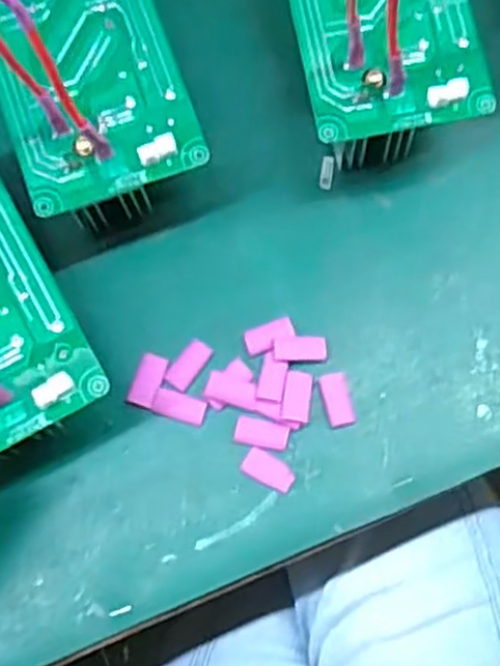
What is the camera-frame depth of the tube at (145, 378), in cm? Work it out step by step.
Edges: (157, 355), (137, 407)
True size across the view ≈ 2.7 cm
Apparent size = √((157 - 137)² + (407 - 355)²) = 56 px
Focal length ≈ 750 px
Distance = focal length · true size / apparent size = 750 · 2.7 / 56 = 36.2 cm
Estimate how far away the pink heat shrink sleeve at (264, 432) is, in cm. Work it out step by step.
Edges: (235, 427), (289, 440)
True size across the view ≈ 2.6 cm
Apparent size = √((289 - 235)² + (440 - 427)²) = 56 px
Distance = focal length · true size / apparent size = 750 · 2.6 / 56 = 34.8 cm
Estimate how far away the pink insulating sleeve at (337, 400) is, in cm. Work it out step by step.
Edges: (329, 373), (344, 427)
True size across the view ≈ 2.7 cm
Apparent size = √((344 - 329)² + (427 - 373)²) = 56 px
Distance = focal length · true size / apparent size = 750 · 2.7 / 56 = 36.2 cm
